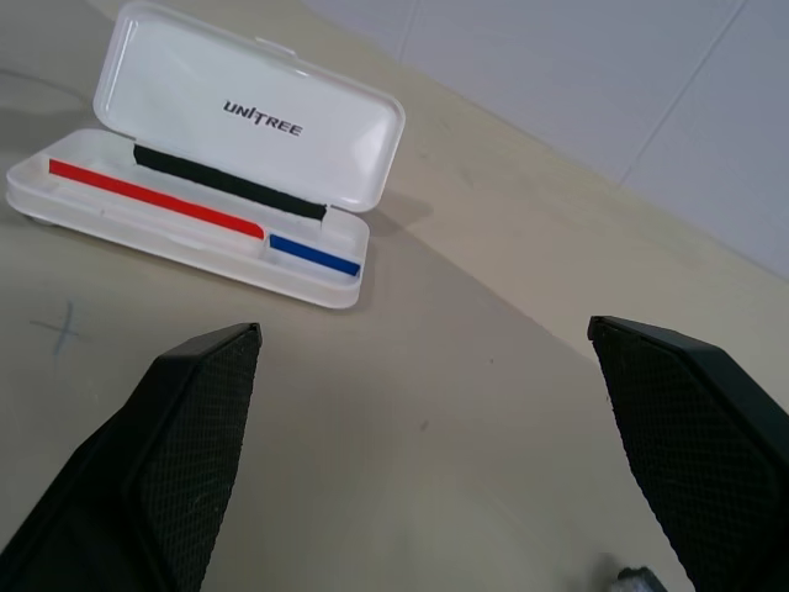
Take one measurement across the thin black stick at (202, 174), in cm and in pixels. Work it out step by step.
Actual size ≈ 12.2 cm
Edge pixels: (133, 153), (323, 213)
Size in pixels = √((323 - 133)² + (213 - 153)²) = 199 px
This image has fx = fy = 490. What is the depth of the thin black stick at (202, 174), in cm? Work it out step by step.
Depth = focal length · actual size / size in pixels = 490 · 12.2 / 199 = 30.0 cm
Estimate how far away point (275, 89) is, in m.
0.31
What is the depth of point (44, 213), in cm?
25.1
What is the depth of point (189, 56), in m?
0.29
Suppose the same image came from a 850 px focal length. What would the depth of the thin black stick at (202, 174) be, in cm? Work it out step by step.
Depth = focal length · actual size / size in pixels = 850 · 12.2 / 199 = 52.1 cm
